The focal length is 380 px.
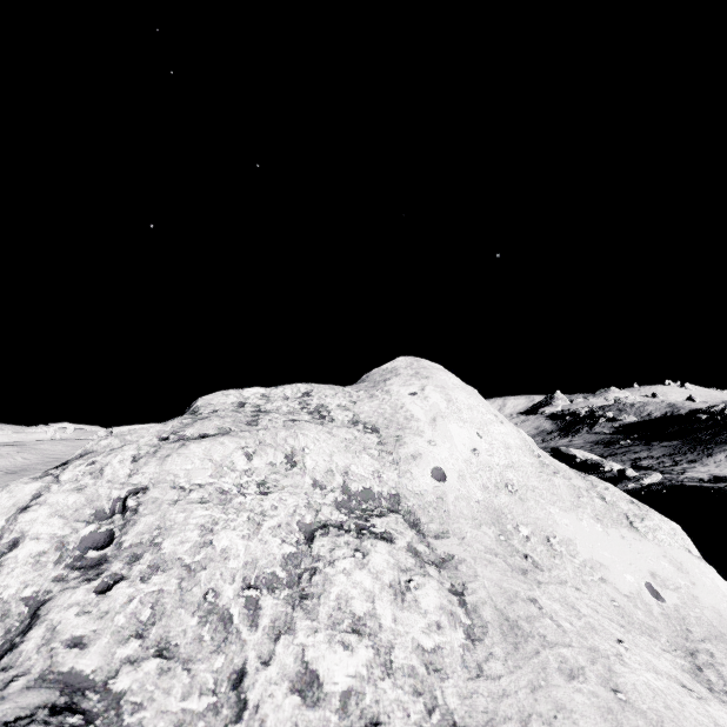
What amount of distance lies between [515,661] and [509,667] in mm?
28

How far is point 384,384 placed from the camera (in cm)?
231

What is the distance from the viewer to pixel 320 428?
1575 millimetres

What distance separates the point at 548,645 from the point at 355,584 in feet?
1.67

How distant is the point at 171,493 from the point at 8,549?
1.38ft

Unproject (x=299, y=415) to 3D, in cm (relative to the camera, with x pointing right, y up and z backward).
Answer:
(-30, -26, -176)

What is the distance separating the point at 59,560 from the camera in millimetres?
998

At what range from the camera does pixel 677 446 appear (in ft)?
92.8

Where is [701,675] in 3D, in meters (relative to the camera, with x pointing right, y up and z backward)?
(1.04, -0.96, -1.15)

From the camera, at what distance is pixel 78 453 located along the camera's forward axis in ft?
4.65

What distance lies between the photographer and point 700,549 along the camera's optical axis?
4.06m

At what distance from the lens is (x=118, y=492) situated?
1168 mm

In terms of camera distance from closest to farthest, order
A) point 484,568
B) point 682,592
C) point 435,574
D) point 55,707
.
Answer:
point 55,707 < point 435,574 < point 484,568 < point 682,592

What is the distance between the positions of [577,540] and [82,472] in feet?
6.30

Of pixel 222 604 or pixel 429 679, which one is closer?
pixel 429 679

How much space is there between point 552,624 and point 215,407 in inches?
62.0

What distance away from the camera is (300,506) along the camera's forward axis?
1.18 meters

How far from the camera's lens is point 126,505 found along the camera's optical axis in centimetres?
112

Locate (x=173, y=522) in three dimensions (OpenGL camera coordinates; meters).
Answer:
(-0.53, -0.45, -1.04)

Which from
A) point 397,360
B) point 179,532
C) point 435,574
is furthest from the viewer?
point 397,360

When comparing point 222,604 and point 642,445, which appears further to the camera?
point 642,445

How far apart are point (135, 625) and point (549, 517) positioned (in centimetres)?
158
